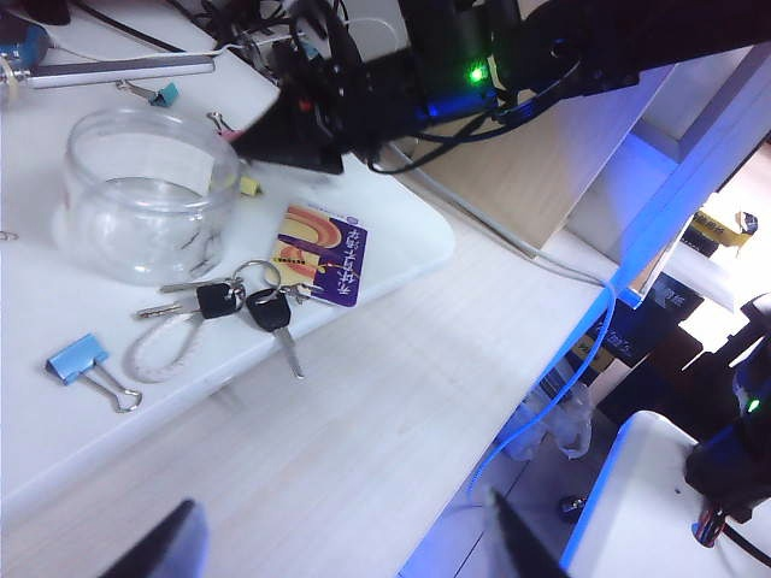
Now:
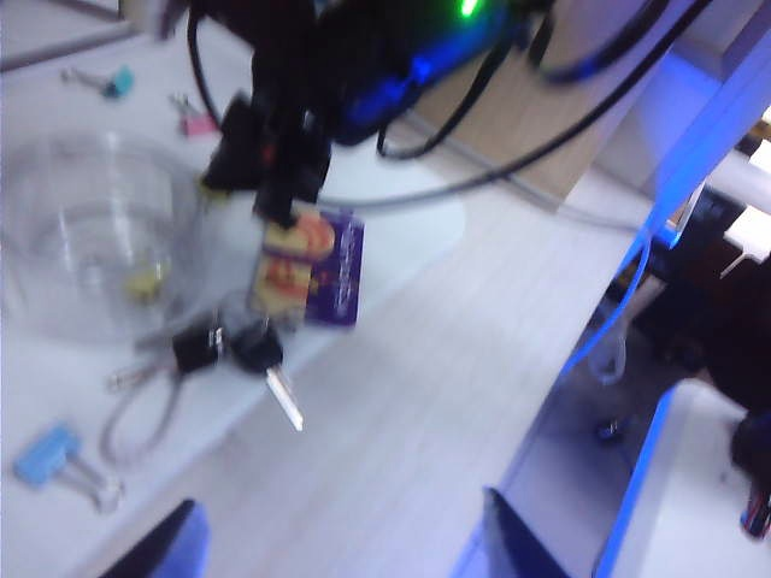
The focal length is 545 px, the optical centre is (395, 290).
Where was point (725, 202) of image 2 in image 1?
[685, 293]
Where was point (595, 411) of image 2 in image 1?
[562, 492]
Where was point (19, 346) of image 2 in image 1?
[61, 275]
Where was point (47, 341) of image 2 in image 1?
[86, 275]
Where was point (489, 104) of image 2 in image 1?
[479, 160]
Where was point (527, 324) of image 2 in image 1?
[503, 344]
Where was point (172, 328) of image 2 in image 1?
[196, 283]
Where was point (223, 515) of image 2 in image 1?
[217, 460]
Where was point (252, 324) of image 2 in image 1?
[266, 289]
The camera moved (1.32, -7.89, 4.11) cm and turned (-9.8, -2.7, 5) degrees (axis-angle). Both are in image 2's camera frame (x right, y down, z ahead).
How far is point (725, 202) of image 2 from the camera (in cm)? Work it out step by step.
Same point in image 1: (685, 293)
Lens distortion: small
Without the rotation = (685, 293) rotated by (9.8, 2.7, -5) degrees = (719, 170)
Disparity in y = 170 - 202 = -32 px
Pixels from centre = 170 - 290 = -120 px
Depth = (focal length * move down - pixels from centre * move ahead) / disparity = (545 * (-7.89) - (-120) * 4.11) / (-32) = (-4300.05 - (-493.2)) / (-32) = -3806.85 / (-32) = 119.0 cm
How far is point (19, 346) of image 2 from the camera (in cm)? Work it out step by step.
Same point in image 1: (61, 275)
Lens distortion: small
Without the rotation = (61, 275) rotated by (9.8, 2.7, -5) degrees = (87, 210)
Disparity in y = 210 - 346 = -136 px
Pixels from centre = 210 - 290 = -80 px
Depth = (focal length * move down - pixels from centre * move ahead) / disparity = (545 * (-7.89) - (-80) * 4.11) / (-136) = (-4300.05 - (-328.8)) / (-136) = -3971.25 / (-136) = 29.2 cm
